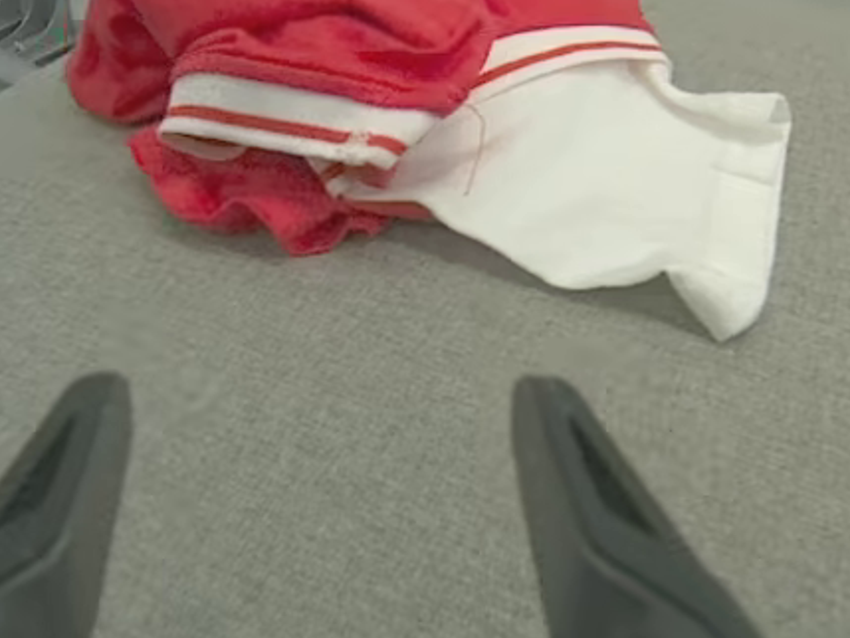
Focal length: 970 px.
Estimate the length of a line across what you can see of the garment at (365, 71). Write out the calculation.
Actual size ≈ 22.1 cm
Edge pixels: (87, 14), (782, 156)
Apparent size = sqrt((782 - 87)^2 + (156 - 14)^2) = 709 px
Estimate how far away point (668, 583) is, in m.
0.077
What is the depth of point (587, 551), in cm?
8.2
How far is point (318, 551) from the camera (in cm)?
20.4
